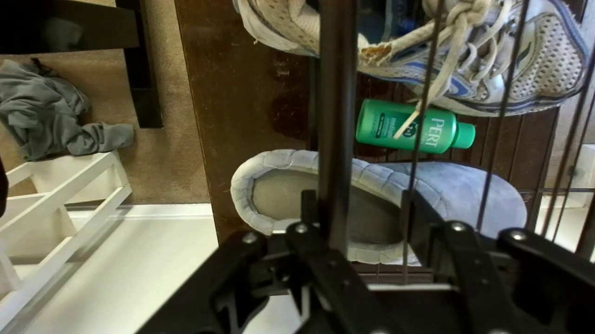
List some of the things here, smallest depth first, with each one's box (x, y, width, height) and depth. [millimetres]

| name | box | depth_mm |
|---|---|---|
| white sneaker | [238, 0, 350, 116] | 219 |
| green shampoo bottle | [356, 99, 120, 55] | 283 |
| gray slipper | [231, 149, 296, 115] | 292 |
| gray cloth | [0, 60, 134, 101] | 1173 |

